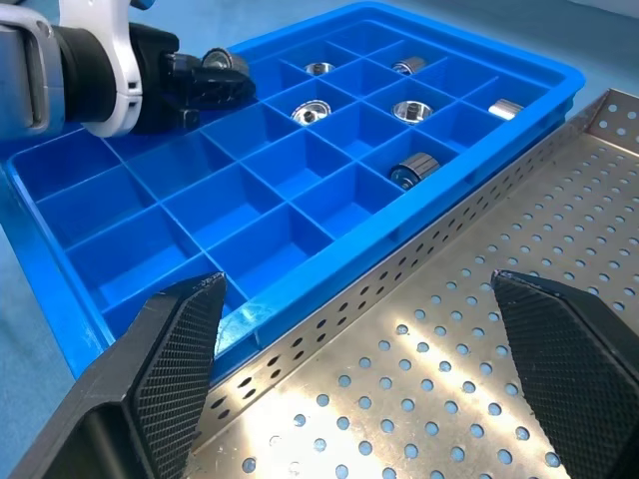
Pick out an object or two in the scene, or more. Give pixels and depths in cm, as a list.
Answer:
- blue tray (251,250): 23.5 cm

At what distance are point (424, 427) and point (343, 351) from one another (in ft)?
0.177

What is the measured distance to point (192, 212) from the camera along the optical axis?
0.257 meters

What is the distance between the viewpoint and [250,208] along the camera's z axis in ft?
0.909

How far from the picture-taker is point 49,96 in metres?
0.188

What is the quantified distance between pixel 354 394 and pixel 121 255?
156mm

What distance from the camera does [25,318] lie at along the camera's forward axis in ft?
0.770

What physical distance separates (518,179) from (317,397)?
0.210 metres

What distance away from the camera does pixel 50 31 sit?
0.595 ft

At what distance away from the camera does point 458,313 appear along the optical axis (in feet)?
0.758

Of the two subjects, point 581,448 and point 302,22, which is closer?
point 581,448

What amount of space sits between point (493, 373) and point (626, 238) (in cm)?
14.9

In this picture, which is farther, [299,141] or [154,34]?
[299,141]

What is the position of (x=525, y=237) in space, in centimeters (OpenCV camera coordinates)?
(14.5, -0.2, 26.7)

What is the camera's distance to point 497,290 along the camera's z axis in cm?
10.1

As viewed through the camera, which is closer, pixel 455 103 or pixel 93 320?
pixel 93 320

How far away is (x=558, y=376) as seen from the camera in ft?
0.247

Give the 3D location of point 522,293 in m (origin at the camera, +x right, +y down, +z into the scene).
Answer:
(0.048, 0.012, 0.089)
